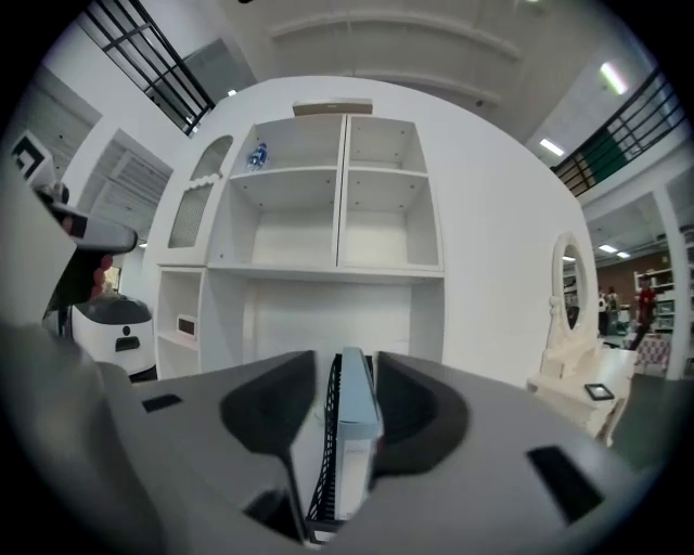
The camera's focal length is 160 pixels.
pixel <352, 125> depth from viewpoint:
52.2 centimetres.
pixel <326, 179>–pixel <352, 125> distance:
30.5 centimetres.
range to pixel <347, 300>:
64.3 centimetres.
pixel <231, 343> distance from lens:
50.0 centimetres.
pixel <354, 202> observed depth:
61.1 centimetres.
depth of pixel <326, 179>:
49.0 centimetres.
pixel <358, 336> depth from viewpoint:
62.3 centimetres.
